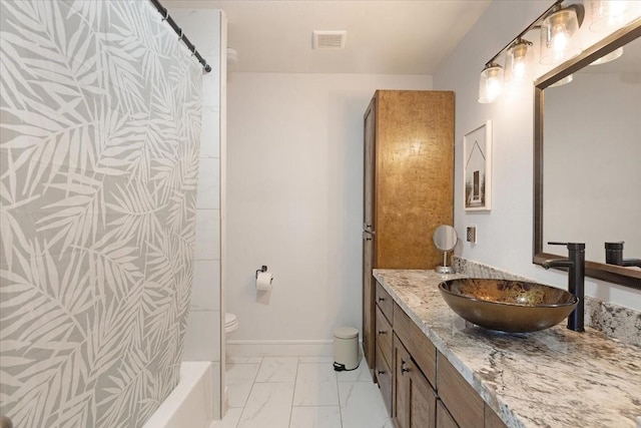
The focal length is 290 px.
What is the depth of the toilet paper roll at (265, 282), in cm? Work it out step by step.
Edges: (265, 272), (265, 291)
Physical size ≈ 16.5 cm
Size in pixels = 291 − 272 = 19 px
Depth = focal length × physical size ÷ size in pixels = 290 × 16.5 ÷ 19 = 251.8 cm
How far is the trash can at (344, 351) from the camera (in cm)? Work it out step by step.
Edges: (346, 326), (346, 370)
Physical size ≈ 35.0 cm
Size in pixels = 370 − 326 = 44 px
Depth = focal length × physical size ÷ size in pixels = 290 × 35.0 ÷ 44 = 230.7 cm
